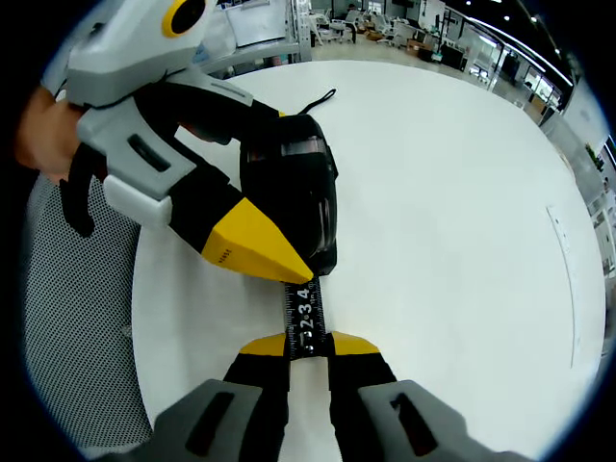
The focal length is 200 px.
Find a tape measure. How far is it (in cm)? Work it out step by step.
Position in the image: (304, 320)
Opposite edges: (284, 321), (323, 316)
Size in pixels = sqrt((323 - 284)**2 + (321 - 316)**2) = 39 px
True size ~ 2.3 cm
Depth = focal length * true size / size in pixels = 200 * 2.3 / 39 = 11.8 cm
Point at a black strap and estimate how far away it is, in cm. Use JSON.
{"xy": [330, 93], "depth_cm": 23.5}
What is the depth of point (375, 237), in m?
0.151
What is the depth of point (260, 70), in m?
0.324
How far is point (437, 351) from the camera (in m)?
0.111
